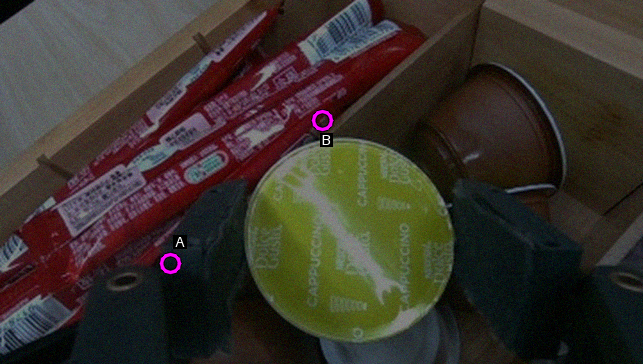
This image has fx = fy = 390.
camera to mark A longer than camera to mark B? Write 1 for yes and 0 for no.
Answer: 0
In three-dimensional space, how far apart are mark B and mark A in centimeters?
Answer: ~7.3 cm
